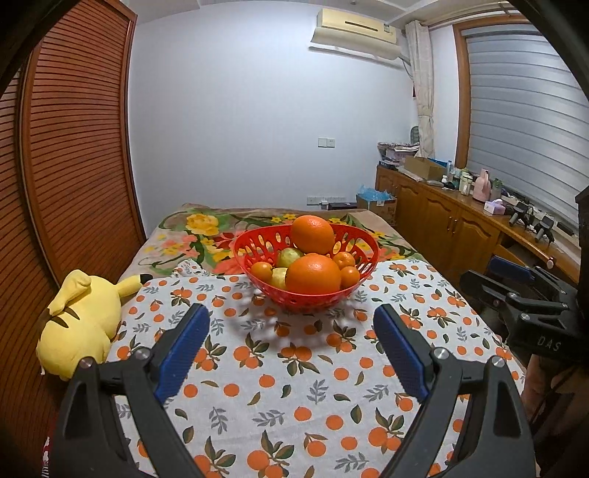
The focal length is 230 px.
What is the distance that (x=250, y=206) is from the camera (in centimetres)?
226.7

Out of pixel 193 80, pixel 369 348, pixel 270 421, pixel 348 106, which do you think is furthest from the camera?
pixel 348 106

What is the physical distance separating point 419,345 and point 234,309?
35.1cm

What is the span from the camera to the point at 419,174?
5.340 feet

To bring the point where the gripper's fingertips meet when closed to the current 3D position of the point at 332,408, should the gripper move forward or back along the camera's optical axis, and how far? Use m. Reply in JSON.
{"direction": "forward", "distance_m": 0.092}

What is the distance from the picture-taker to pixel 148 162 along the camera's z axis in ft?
5.950

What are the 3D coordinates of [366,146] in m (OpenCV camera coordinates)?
(0.767, -1.023, 2.133)

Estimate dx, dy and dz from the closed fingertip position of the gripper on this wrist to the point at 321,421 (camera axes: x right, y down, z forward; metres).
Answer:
(0.035, 0.177, 0.077)

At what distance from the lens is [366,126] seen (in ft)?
6.628

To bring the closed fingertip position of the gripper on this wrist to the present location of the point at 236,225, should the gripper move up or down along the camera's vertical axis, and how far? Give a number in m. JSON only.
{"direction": "up", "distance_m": 0.147}

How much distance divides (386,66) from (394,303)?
251.9 cm

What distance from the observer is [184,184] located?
6.611 feet

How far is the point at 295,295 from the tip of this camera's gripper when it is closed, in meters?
0.159

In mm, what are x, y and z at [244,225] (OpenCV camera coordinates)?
(-291, -115, 1332)

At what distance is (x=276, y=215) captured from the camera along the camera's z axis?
1.443 metres

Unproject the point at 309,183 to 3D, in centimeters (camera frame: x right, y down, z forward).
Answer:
(17.1, -62.2, 224.8)

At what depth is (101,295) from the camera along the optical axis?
489mm

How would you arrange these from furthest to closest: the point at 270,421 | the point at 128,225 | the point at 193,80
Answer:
the point at 193,80
the point at 128,225
the point at 270,421

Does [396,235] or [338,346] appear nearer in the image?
[338,346]

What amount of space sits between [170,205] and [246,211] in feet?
3.770

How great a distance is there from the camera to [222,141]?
6.214 ft

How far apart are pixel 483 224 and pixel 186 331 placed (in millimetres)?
1532

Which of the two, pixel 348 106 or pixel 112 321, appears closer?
pixel 112 321

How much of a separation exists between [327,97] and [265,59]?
0.703 meters

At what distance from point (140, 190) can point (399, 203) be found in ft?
8.482

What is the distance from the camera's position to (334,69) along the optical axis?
1.685 metres

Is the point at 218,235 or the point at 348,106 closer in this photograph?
the point at 218,235
